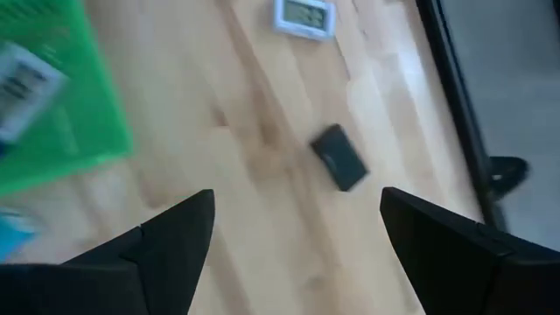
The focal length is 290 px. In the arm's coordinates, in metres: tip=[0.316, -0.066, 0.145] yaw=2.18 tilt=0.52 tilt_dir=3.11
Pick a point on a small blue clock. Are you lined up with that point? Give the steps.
Small blue clock: pixel (304, 17)
Where the gripper would land: (233, 184)
Gap right in the picture ≈ 0.065 m
Gap up in the picture ≈ 0.161 m
Picture right, in the arm's axes = (cos(yaw), sin(yaw)) = (cos(2.18), sin(2.18)) = (-0.572, 0.820)
Picture up, in the arm's axes = (-sin(yaw), cos(yaw)) = (-0.820, -0.572)
Move = gap right × picture right + gap up × picture up = 0.065 × (-0.572, 0.820) + 0.161 × (-0.820, -0.572) = (-0.169, -0.039) m
Target = tip + move = (0.316, -0.066) + (-0.169, -0.039) = (0.147, -0.105) m
Length of the move = √((-0.169)² + (-0.039)²) = 0.173 m
Lined up (within 0.02 m)? 0.173 ≥ 0.02, so no
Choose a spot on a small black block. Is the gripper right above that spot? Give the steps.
Small black block: pixel (331, 145)
Where the gripper would land: (233, 184)
Gap right in the picture ≈ 0.092 m
Gap up in the picture ≈ 0.037 m
Picture right, in the arm's axes = (cos(yaw), sin(yaw)) = (cos(2.18), sin(2.18)) = (-0.572, 0.820)
Picture up, in the arm's axes = (-sin(yaw), cos(yaw)) = (-0.820, -0.572)
Move = gap right × picture right + gap up × picture up = 0.092 × (-0.572, 0.820) + 0.037 × (-0.820, -0.572) = (-0.083, 0.054) m
Target = tip + move = (0.316, -0.066) + (-0.083, 0.054) = (0.233, -0.012) m
Length of the move = √((-0.083)² + 0.054²) = 0.099 m
Lined up (within 0.02 m)? 0.099 ≥ 0.02, so no
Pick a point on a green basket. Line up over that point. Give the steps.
Green basket: pixel (76, 136)
Where the gripper would land: (233, 184)
Gap right in the picture ≈ -0.122 m
Gap up in the picture ≈ 0.039 m
Picture right, in the arm's axes = (cos(yaw), sin(yaw)) = (cos(2.18), sin(2.18)) = (-0.572, 0.820)
Picture up, in the arm's axes = (-sin(yaw), cos(yaw)) = (-0.820, -0.572)
Move = gap right × picture right + gap up × picture up = -0.122 × (-0.572, 0.820) + 0.039 × (-0.820, -0.572) = (0.038, -0.122) m
Target = tip + move = (0.316, -0.066) + (0.038, -0.122) = (0.354, -0.188) m
Length of the move = √(0.038² + (-0.122)²) = 0.128 m
Lined up already (within 0.02 m)? 0.128 ≥ 0.02, so no
